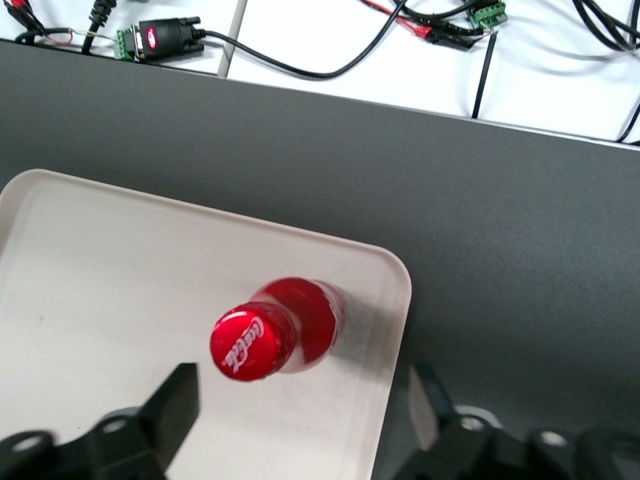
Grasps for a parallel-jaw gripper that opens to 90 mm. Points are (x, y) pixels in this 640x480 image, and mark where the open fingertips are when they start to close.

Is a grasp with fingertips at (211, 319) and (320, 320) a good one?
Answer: Yes

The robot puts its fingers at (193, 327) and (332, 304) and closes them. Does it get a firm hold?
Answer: Yes

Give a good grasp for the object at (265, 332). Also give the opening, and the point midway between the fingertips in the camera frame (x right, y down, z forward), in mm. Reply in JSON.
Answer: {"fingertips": [[245, 279], [286, 392]], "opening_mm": 51, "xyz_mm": [-26, 41, 168]}

